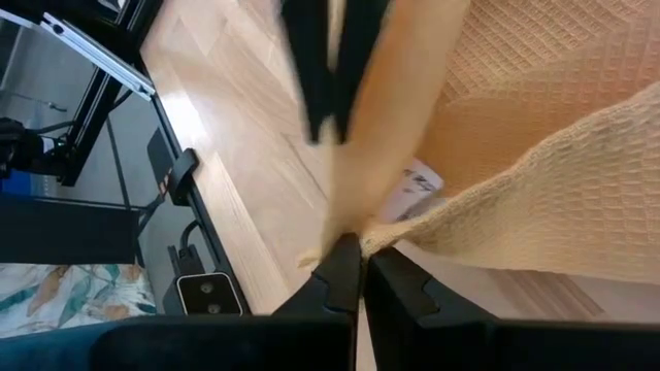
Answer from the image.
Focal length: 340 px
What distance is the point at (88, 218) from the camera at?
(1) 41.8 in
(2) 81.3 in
2

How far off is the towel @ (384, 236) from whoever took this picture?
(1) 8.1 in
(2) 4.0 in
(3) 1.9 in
2

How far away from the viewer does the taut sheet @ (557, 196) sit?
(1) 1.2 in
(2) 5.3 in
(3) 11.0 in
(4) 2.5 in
2

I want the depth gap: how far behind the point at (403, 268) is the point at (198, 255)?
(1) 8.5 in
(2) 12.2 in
1

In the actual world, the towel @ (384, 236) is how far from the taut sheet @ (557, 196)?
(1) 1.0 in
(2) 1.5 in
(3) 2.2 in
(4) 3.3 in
4

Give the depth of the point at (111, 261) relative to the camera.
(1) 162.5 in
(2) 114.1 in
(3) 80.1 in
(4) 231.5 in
3

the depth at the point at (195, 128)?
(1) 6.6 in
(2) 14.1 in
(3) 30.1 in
2

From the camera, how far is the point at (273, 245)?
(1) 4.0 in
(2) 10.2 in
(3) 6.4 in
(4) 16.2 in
2

